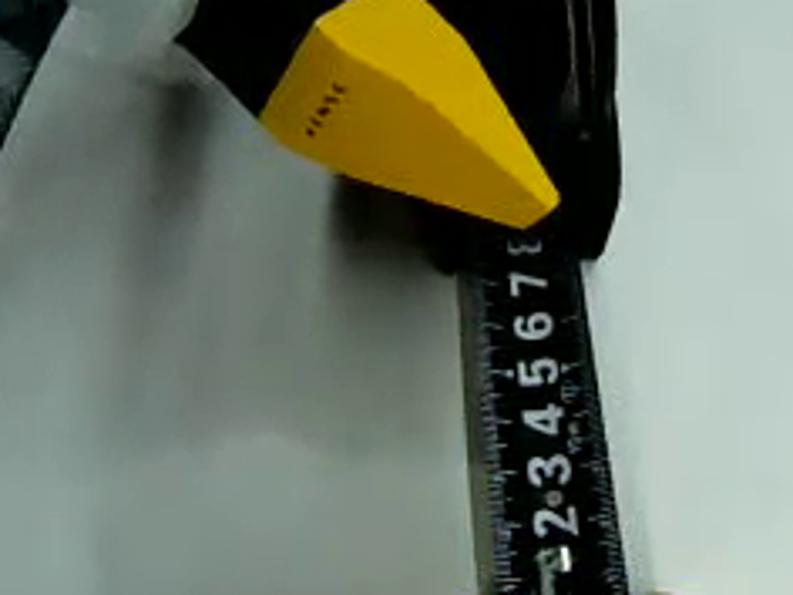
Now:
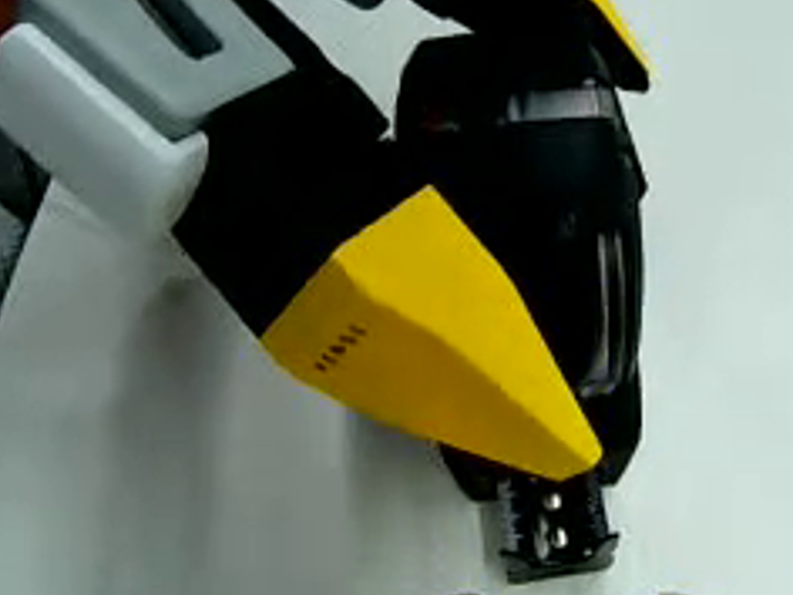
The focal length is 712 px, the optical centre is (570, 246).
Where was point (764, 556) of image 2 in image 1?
[747, 379]
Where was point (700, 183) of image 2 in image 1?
[699, 5]
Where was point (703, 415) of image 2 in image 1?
[688, 227]
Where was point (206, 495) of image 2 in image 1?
[173, 310]
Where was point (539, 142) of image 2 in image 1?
out of view
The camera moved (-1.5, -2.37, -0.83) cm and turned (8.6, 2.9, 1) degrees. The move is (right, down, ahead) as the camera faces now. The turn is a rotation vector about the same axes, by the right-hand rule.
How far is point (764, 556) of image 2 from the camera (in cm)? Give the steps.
In image 1: (747, 379)
Lens distortion: too large to triangulate
Depth by eye ≈ 15.8 cm
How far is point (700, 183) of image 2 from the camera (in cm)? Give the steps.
In image 1: (699, 5)
Lens distortion: too large to triangulate
Depth by eye ≈ 24.0 cm
